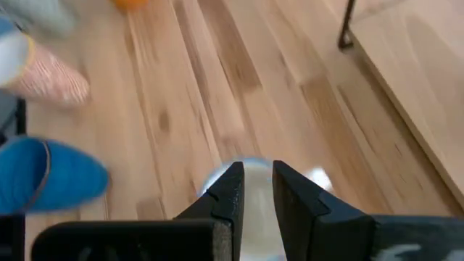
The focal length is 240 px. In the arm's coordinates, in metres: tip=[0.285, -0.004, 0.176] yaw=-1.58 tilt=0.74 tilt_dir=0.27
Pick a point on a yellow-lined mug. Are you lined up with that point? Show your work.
Yellow-lined mug: at (38, 77)
Spot straight below the gripper: (284, 198)
Error right in the picture ≈ -0.310 m
Error up in the picture ≈ 0.155 m
Picture right, in the arm's axes = (cos(yaw), sin(yaw)) = (cos(-1.58), sin(-1.58)) = (-0.009, -1.000)
Picture up, in the arm's axes = (-sin(yaw), cos(yaw)) = (1.000, -0.009)
Move = error right · picture right + error up · picture up = -0.310 · (-0.009, -1.000) + 0.155 · (1.000, -0.009) = (0.158, 0.309) m
Goal = tip + move = (0.285, -0.004) + (0.158, 0.309) = (0.443, 0.305) m
Length of the move = √(0.158² + 0.309²) = 0.347 m
Lined up (within 0.02 m)? 0.347 ≥ 0.02, so no
